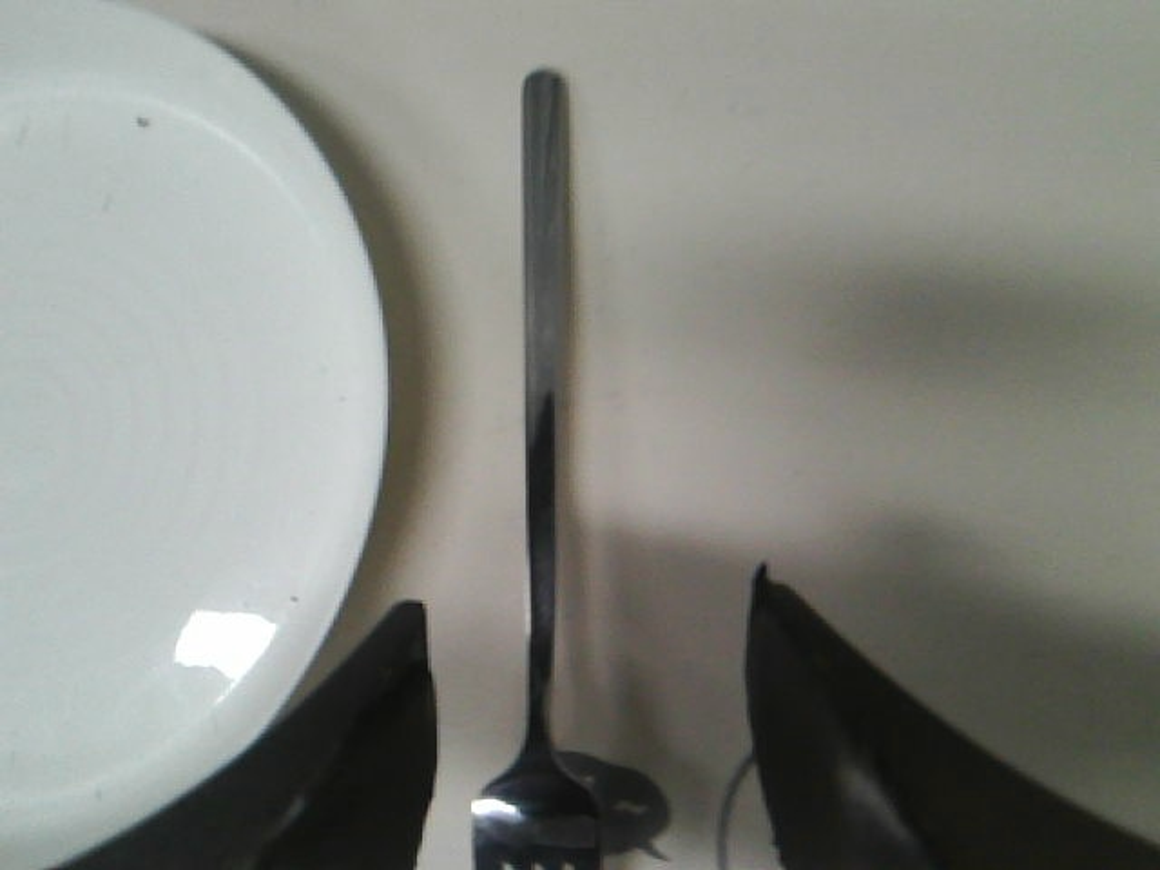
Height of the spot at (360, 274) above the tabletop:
2.0 cm
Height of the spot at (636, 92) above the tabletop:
0.0 cm
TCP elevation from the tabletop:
5.9 cm
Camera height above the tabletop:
17.8 cm
